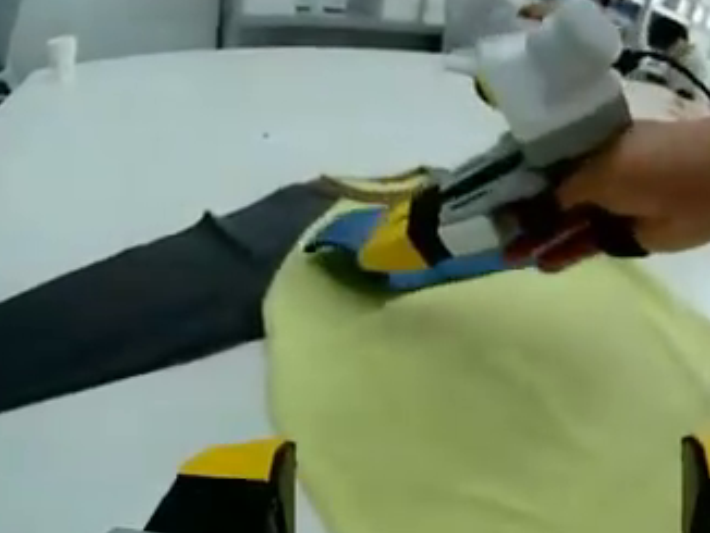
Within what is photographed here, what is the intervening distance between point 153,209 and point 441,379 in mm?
301

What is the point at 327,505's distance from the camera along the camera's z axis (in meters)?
0.206

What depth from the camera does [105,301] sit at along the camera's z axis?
30.4 cm

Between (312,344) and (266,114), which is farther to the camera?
(266,114)

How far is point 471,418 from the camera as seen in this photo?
0.251 m

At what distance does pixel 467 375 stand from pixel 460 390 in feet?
0.044

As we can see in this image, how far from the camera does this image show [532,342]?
11.90 inches

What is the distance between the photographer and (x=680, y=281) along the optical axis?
0.374 m

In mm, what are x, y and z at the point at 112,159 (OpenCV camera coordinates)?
(-296, -113, 483)

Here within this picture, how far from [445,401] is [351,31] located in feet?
8.967

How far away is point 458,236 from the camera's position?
24.6 cm

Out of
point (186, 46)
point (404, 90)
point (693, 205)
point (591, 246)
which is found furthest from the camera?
point (186, 46)

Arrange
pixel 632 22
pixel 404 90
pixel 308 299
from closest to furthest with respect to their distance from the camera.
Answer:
1. pixel 308 299
2. pixel 404 90
3. pixel 632 22

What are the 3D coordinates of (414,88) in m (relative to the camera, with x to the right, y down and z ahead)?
(0.103, -0.342, 0.842)

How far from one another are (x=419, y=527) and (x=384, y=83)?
79.7 centimetres

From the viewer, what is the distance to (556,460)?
226 mm

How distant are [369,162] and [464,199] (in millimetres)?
294

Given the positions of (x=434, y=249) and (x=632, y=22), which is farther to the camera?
(x=632, y=22)

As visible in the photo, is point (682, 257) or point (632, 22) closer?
point (682, 257)

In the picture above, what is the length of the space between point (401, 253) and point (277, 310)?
0.095 meters

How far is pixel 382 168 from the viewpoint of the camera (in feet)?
1.702

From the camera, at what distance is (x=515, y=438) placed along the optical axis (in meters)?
0.239

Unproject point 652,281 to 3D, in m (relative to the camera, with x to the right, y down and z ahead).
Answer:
(0.267, 0.018, 0.358)
